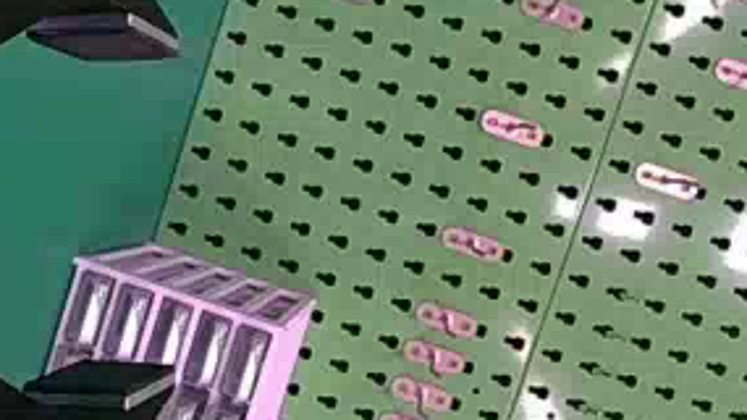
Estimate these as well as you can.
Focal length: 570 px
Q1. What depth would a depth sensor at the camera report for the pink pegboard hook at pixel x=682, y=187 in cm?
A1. 69.7 cm.

